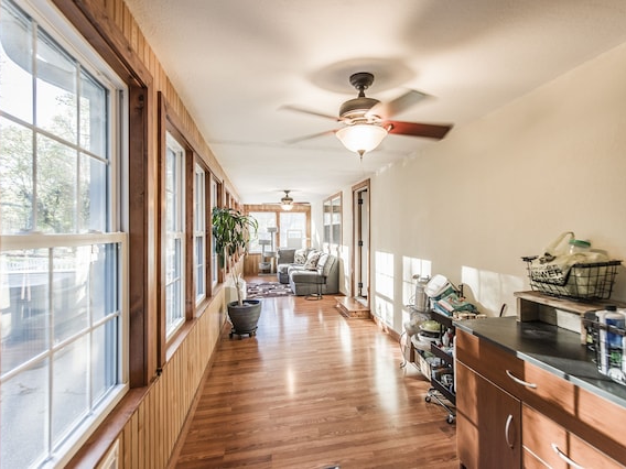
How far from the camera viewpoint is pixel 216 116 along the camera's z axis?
8.54ft

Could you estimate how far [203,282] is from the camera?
363 centimetres

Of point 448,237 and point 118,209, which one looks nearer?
point 118,209

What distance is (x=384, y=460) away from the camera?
1.98m

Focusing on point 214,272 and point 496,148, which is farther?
point 214,272

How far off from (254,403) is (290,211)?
8.59 m

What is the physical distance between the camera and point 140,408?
1498 millimetres

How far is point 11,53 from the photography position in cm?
93

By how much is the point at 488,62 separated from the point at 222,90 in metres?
1.64

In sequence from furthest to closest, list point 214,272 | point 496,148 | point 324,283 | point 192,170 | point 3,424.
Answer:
1. point 324,283
2. point 214,272
3. point 192,170
4. point 496,148
5. point 3,424

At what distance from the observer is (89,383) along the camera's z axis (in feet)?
4.36

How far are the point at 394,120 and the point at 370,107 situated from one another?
740 millimetres

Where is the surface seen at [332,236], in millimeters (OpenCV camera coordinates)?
(490, 40, 7704)

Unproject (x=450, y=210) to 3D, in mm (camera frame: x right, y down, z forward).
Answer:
(1318, -227, 2954)

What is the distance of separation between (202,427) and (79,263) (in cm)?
175

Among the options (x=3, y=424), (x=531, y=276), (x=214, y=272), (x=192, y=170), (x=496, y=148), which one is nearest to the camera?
(x=3, y=424)

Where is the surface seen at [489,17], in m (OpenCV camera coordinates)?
(0.78, -0.95, 1.34)

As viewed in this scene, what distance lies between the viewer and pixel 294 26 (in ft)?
4.74

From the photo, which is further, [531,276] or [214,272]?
[214,272]

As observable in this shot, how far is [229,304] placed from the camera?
441 cm

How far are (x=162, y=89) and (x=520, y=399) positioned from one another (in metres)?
2.46

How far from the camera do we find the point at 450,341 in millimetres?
2508

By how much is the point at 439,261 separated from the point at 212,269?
2.56m
